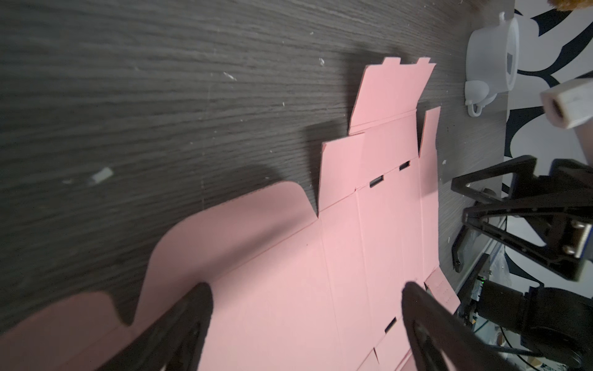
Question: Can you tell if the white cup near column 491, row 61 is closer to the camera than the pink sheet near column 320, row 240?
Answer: no

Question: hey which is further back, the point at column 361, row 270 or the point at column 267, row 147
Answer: point at column 361, row 270

